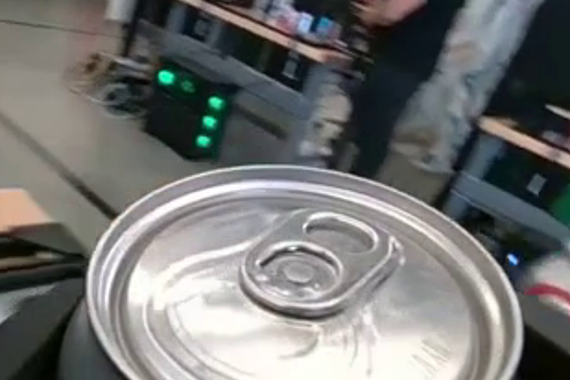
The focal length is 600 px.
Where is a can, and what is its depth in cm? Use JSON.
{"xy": [294, 340], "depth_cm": 7.7}
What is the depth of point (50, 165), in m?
2.921
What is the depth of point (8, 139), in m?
3.035
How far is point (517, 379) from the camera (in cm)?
8.1
